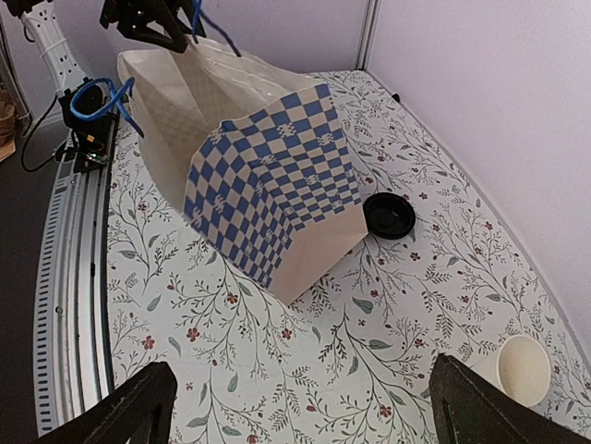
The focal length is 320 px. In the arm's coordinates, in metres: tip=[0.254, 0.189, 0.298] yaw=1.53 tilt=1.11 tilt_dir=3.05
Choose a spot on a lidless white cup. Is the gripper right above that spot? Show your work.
Lidless white cup: pixel (518, 369)
Going straight down, the gripper lands at: (279, 416)
Offset right in the picture: about 0.292 m
Offset up in the picture: about 0.014 m
Picture right, in the arm's axes = (cos(yaw), sin(yaw)) = (cos(1.53), sin(1.53)) = (0.041, 0.999)
Picture up, in the arm's axes = (-sin(yaw), cos(yaw)) = (-0.999, 0.041)
Move = offset right * picture right + offset up * picture up = 0.292 * (0.041, 0.999) + 0.014 * (-0.999, 0.041) = (-0.002, 0.292) m
Target = tip + move = (0.254, 0.189) + (-0.002, 0.292) = (0.252, 0.481) m
Distance to move = sqrt((-0.002)^2 + 0.292^2) = 0.292 m
Lined up (within 0.02 m)? 0.292 >= 0.02, so no
